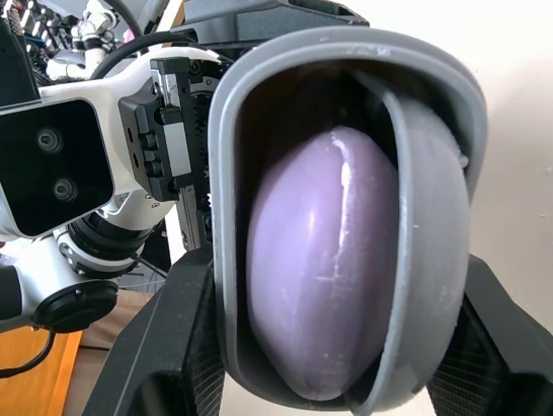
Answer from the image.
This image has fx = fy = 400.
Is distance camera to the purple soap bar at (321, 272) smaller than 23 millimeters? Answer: no
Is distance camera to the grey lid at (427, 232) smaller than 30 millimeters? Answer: no
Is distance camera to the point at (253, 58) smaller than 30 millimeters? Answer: no
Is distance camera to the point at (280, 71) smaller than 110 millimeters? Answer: yes
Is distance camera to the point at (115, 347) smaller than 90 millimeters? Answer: yes
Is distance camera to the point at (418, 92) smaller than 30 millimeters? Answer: no
